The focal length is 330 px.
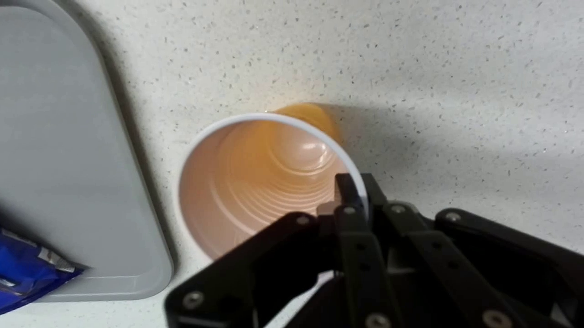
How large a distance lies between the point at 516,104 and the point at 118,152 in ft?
0.994

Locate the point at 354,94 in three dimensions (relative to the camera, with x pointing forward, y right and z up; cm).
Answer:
(24.0, 4.4, 5.0)

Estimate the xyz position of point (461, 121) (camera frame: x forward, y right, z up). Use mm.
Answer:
(249, 124, 32)

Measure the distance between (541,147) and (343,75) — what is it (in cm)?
16.6

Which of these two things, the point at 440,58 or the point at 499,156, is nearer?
the point at 440,58

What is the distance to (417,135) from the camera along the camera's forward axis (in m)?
0.256

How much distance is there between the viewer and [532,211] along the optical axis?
0.291 m

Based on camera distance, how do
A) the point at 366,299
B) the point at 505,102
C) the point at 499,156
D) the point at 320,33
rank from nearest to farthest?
the point at 366,299 → the point at 320,33 → the point at 505,102 → the point at 499,156

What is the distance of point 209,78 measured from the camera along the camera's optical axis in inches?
9.32

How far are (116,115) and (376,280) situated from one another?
0.761 feet

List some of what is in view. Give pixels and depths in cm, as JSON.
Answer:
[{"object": "orange cup", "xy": [255, 182], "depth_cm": 20.7}, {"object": "grey tray", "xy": [78, 146], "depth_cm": 26.5}, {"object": "blue packet", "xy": [27, 273], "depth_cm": 30.2}]

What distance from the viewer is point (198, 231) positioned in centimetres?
16.2

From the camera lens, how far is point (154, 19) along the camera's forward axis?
21.8 centimetres

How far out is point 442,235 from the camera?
0.337 ft

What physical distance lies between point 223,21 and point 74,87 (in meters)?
0.120

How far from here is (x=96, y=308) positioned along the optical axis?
378 millimetres

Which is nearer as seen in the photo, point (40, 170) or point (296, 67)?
point (296, 67)

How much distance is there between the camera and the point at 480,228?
0.369 feet
